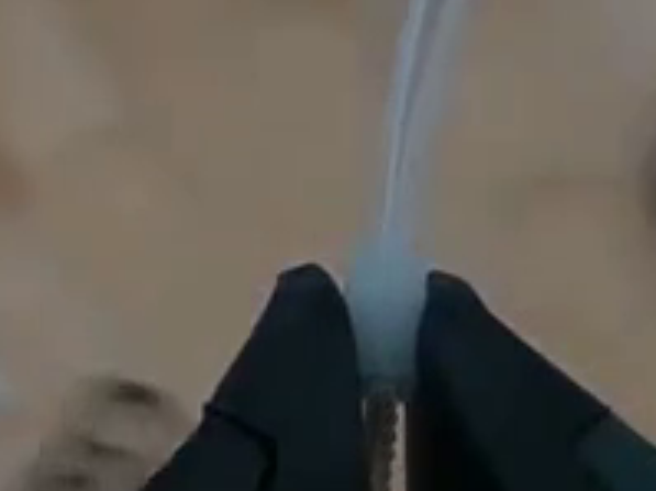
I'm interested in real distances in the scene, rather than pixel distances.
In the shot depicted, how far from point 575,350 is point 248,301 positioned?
0.103m

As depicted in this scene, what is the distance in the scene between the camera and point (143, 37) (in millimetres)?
420

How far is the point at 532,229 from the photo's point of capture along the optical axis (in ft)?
1.186

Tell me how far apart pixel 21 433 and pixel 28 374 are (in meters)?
0.020

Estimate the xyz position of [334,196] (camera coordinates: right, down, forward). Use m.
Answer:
(0.001, -0.018, 0.372)

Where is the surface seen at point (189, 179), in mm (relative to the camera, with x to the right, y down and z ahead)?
(-50, -24, 381)

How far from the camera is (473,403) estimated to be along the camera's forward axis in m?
0.077

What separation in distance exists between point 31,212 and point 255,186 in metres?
0.080

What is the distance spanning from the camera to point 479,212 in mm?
366

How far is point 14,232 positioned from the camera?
1.220ft

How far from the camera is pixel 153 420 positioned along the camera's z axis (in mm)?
331

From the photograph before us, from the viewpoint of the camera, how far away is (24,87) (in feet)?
1.343

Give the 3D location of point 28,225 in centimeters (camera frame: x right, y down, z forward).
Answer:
(-10.7, -0.7, 37.3)

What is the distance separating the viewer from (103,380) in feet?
1.113

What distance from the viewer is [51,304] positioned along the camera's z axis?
0.355 m
